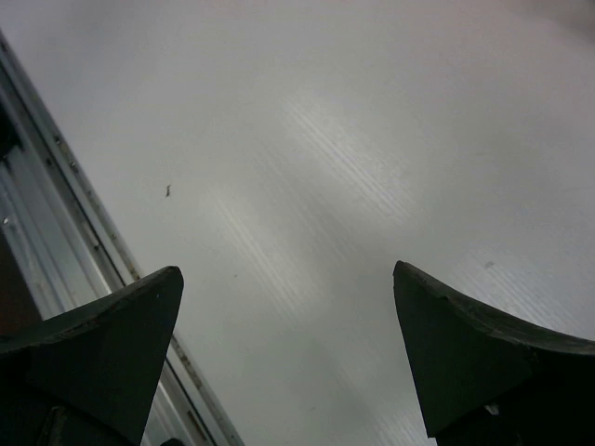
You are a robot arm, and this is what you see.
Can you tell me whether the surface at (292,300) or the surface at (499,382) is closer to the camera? the surface at (499,382)
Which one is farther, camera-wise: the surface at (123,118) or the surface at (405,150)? the surface at (123,118)
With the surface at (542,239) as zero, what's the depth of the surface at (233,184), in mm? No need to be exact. 91 mm
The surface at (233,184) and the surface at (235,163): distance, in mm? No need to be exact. 20 mm
